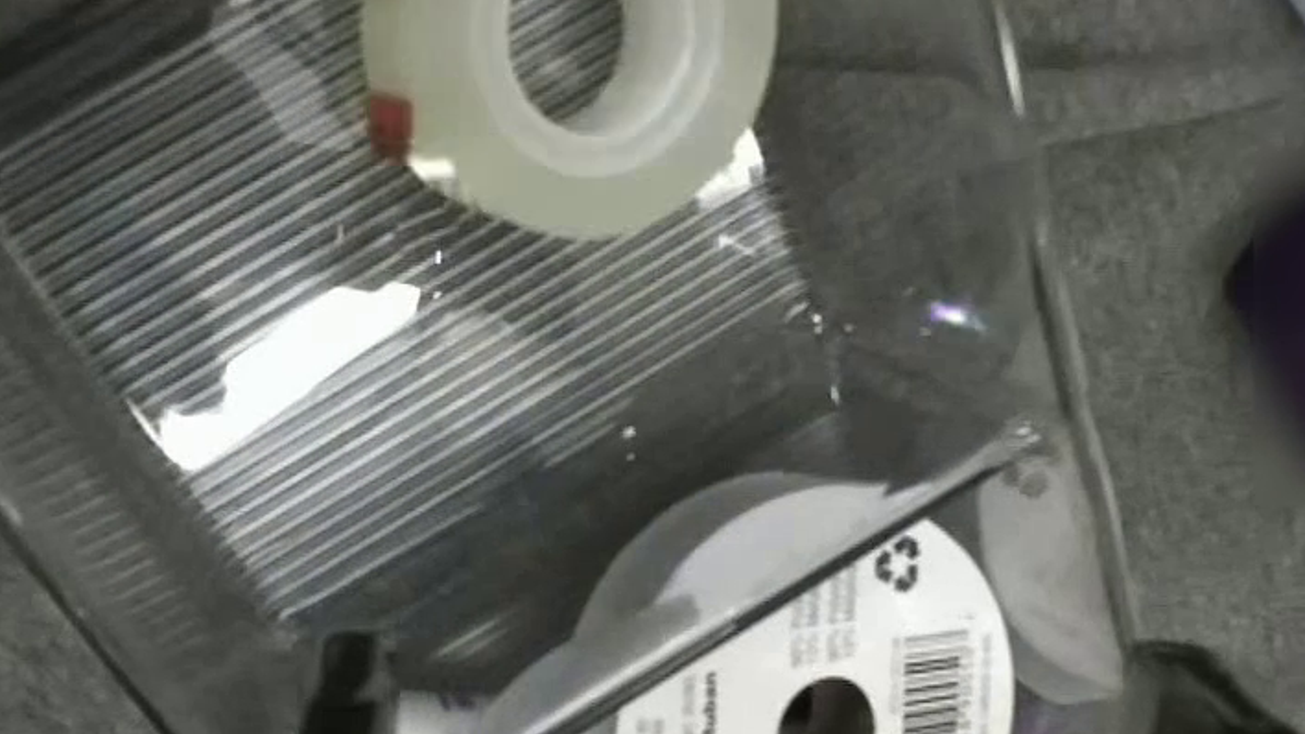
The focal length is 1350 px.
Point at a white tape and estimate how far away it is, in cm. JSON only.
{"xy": [579, 177], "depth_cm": 19.7}
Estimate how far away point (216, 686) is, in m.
0.227
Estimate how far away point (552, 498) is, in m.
0.233
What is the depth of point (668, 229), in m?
0.218
